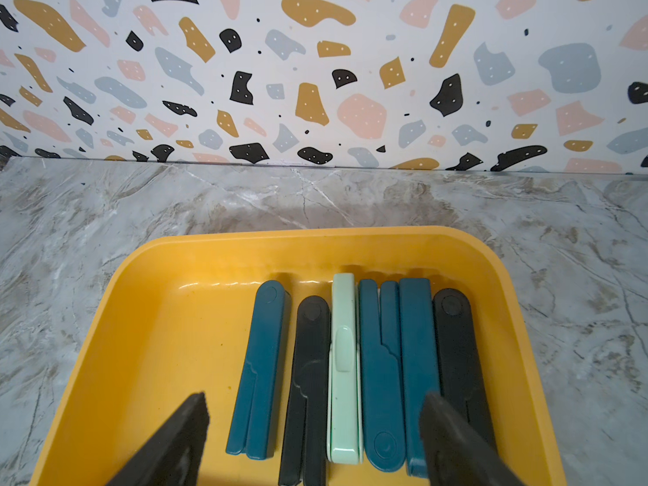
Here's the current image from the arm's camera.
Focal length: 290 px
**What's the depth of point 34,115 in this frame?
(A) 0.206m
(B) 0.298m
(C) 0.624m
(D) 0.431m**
(D)

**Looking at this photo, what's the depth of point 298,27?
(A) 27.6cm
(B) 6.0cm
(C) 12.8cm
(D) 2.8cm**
(A)

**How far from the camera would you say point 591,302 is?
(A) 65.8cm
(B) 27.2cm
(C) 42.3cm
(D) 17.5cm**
(B)

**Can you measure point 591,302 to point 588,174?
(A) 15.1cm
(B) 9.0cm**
(A)

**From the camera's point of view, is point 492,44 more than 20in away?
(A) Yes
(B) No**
(B)

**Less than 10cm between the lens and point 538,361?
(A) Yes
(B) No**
(B)

